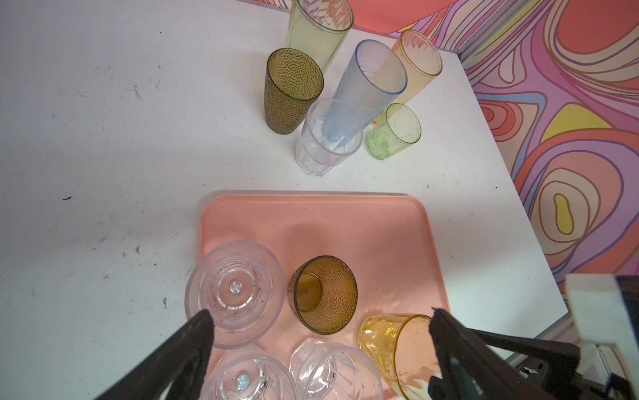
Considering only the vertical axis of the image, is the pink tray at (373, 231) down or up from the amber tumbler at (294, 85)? Down
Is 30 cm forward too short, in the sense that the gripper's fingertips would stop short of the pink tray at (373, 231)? Nope
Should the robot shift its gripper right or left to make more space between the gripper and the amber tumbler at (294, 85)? Right
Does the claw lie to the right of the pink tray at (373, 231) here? Nope
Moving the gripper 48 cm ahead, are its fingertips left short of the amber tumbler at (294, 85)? Nope
